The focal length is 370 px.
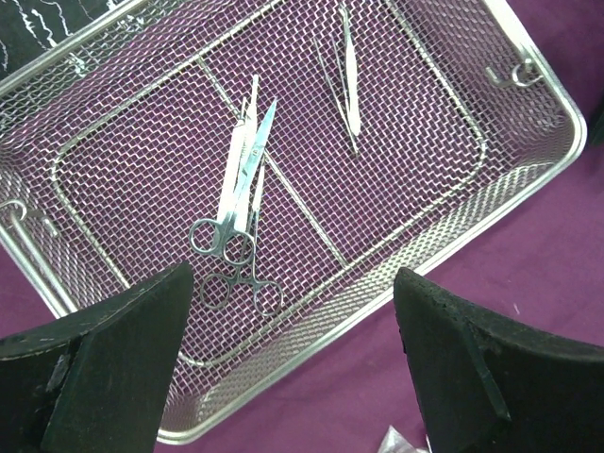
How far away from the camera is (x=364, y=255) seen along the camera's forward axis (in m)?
0.300

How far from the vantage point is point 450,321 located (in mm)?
93

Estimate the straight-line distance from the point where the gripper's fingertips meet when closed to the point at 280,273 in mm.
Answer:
154

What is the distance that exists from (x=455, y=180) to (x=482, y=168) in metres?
0.025

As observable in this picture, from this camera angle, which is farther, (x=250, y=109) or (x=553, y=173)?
(x=250, y=109)

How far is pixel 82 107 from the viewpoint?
280 mm

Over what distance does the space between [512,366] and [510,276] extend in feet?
0.924

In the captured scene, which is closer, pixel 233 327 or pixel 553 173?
pixel 553 173

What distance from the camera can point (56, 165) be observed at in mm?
287

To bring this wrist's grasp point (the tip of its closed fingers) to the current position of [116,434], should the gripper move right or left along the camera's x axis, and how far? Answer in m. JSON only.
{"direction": "left", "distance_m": 0.041}

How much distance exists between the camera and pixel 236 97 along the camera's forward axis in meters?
0.294

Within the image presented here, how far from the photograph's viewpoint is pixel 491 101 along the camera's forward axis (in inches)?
11.49

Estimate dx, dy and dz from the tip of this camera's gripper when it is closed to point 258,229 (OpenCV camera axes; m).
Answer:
(-0.027, -0.018, 0.146)

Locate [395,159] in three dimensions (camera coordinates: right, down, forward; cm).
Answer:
(8.2, -5.6, 30.0)

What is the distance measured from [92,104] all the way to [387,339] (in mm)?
300

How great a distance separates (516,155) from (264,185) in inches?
8.09

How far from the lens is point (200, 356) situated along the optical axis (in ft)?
0.979

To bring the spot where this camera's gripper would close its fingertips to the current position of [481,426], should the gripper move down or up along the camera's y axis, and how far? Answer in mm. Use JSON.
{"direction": "down", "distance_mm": 23}

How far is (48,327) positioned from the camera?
3.34 inches

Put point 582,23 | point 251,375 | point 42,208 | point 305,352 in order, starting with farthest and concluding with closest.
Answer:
point 582,23 → point 42,208 → point 251,375 → point 305,352

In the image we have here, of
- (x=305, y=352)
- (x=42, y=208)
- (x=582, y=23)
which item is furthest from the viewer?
(x=582, y=23)

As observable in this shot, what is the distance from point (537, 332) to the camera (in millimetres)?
83

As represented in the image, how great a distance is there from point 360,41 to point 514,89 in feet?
0.401

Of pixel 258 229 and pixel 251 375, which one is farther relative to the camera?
pixel 258 229

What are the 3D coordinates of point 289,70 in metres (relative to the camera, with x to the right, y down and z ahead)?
(-0.005, -0.127, 0.296)

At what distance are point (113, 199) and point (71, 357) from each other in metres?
0.245

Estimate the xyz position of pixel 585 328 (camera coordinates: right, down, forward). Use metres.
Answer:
(0.250, 0.086, 0.315)
